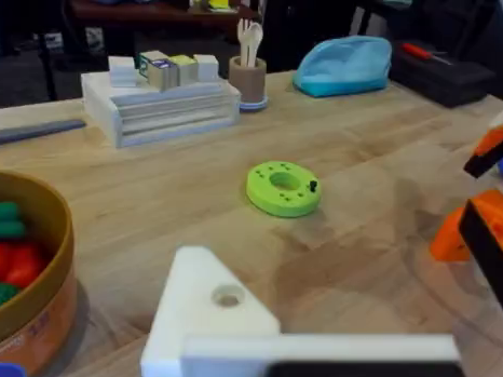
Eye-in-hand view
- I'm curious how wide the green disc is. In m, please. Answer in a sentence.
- A gripper closing on the green disc needs an opening of about 0.087 m.
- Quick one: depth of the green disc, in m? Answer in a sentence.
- Seen from the camera, the green disc lies at a depth of 0.483 m.
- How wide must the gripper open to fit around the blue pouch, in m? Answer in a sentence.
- From the image, the width of the blue pouch is estimated at 0.096 m.
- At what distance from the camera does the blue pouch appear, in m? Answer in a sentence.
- The distance between the lens and the blue pouch is 0.737 m.
